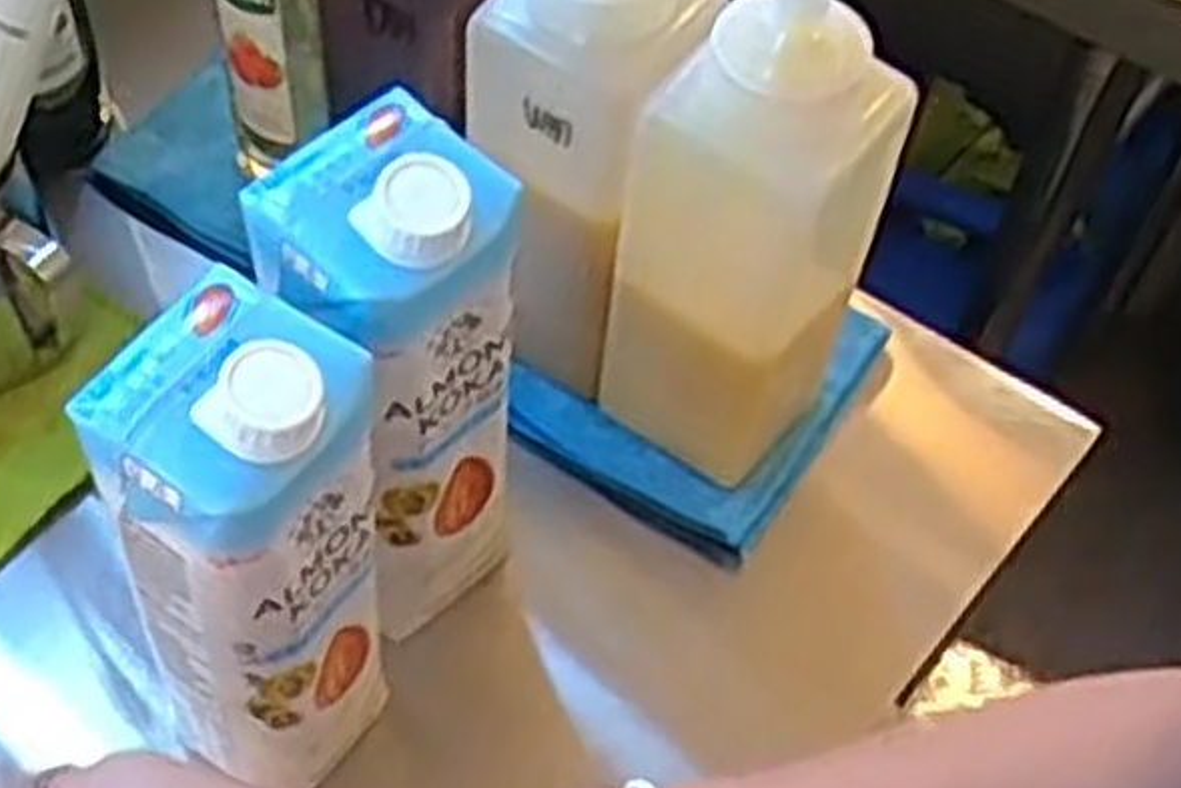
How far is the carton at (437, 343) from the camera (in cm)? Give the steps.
Endpoints: (326, 130), (489, 576)
Physical size ≈ 17.1 cm
Size in pixels = √((489 − 326)² + (576 − 130)²) = 475 px
Focal length ≈ 1540 px
Distance = focal length × physical size / size in pixels = 1540 × 17.1 / 475 = 55.4 cm
